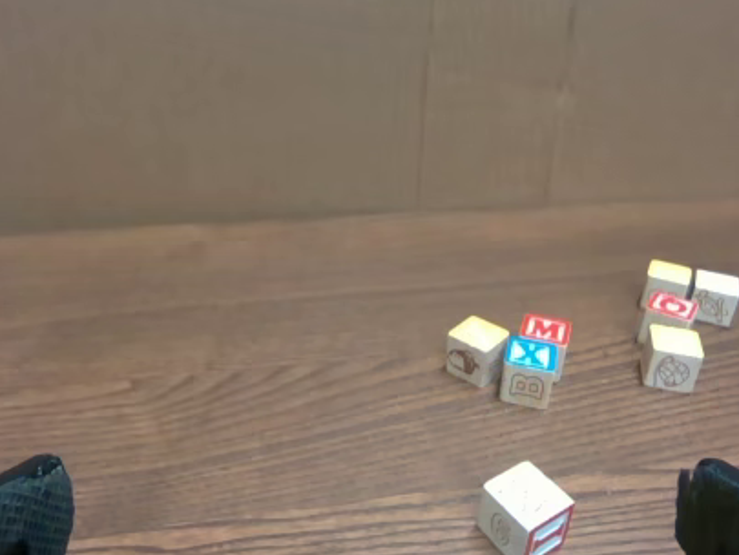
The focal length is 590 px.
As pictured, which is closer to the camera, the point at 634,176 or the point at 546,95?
the point at 546,95

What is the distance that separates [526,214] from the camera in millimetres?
634

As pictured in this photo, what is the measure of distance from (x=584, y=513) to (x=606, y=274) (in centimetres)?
27.2

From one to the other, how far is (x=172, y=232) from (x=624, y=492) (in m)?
0.455

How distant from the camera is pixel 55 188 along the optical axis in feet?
1.904

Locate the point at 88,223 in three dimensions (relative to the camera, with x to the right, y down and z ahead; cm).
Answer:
(-28.5, -5.5, 60.0)

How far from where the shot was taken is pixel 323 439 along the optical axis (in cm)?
34.4

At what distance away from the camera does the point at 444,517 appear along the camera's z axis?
0.297 meters

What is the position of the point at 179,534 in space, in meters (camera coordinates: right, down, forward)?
(-0.092, 0.125, 0.287)

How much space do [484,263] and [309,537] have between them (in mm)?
315

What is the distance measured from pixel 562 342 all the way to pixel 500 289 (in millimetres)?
123

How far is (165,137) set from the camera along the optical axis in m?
0.573

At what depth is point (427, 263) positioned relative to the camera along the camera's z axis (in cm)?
53.5

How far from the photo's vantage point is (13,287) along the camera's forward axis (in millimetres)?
491

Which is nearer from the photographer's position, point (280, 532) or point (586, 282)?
point (280, 532)

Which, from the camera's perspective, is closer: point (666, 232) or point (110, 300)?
point (110, 300)

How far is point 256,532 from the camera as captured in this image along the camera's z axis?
289mm
